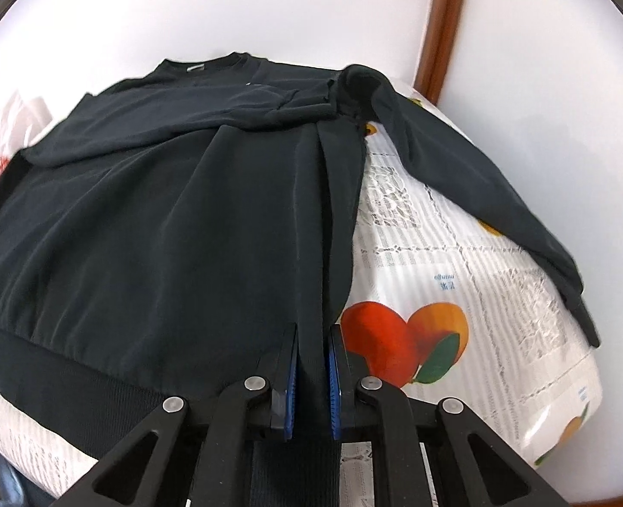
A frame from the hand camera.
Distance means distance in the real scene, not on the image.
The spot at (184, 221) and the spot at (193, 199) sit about 0.8 inches from each other.
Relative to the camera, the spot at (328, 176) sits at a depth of 7.8 inches.
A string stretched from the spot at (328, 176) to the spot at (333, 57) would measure 18.5 inches.
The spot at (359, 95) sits 10.4 inches from the camera.
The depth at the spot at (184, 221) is 6.4 inches.
